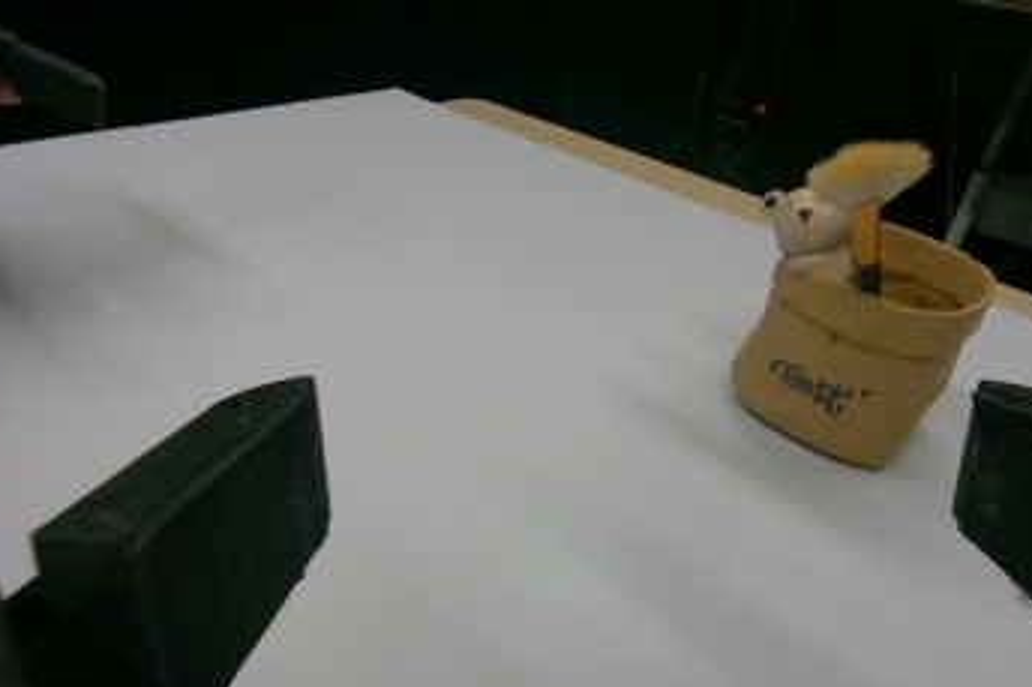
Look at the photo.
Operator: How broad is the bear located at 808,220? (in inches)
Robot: The bear located at 808,220: about 1 inch.
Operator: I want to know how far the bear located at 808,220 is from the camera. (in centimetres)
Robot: The depth is 23 centimetres.
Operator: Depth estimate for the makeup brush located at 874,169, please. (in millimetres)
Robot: 215 millimetres.
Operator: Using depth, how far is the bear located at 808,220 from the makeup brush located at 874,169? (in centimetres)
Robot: They're about 3 centimetres apart.
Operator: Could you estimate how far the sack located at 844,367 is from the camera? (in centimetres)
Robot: Estimated at 24 centimetres.
